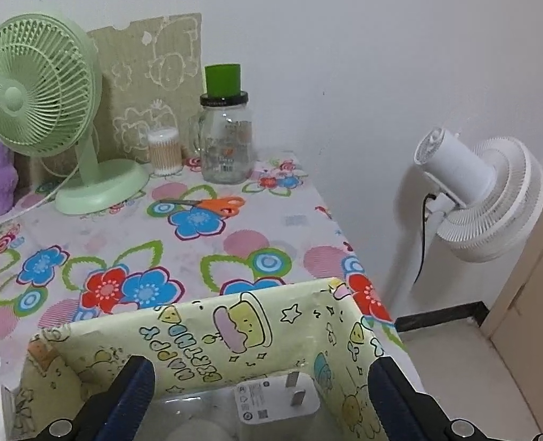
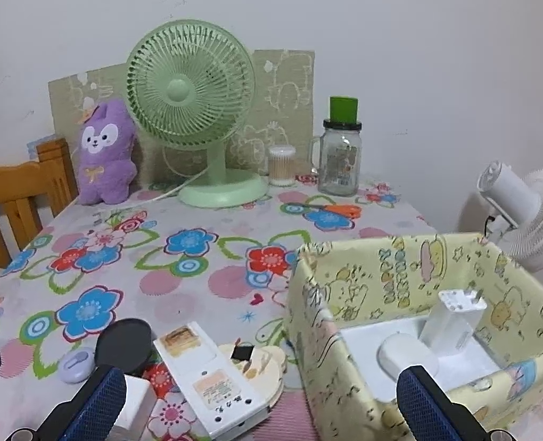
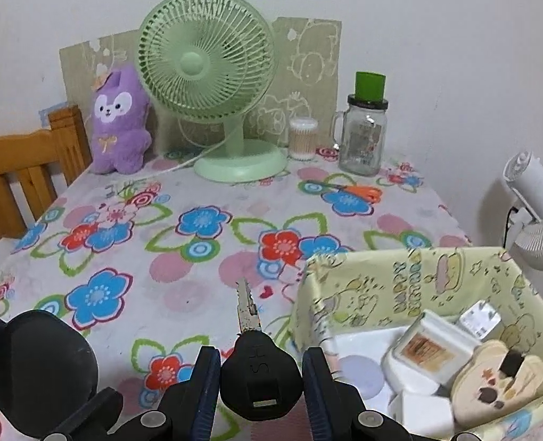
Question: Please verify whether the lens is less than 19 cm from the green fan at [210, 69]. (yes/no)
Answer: no

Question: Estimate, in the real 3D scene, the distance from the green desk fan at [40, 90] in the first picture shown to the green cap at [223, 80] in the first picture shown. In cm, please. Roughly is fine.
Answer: 25 cm

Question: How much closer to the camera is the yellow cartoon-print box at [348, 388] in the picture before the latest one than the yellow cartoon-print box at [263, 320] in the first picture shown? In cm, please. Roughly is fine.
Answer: 5 cm

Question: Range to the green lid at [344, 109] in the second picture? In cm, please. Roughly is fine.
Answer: 56 cm

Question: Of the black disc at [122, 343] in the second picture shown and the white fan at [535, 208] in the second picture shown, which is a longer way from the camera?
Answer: the white fan

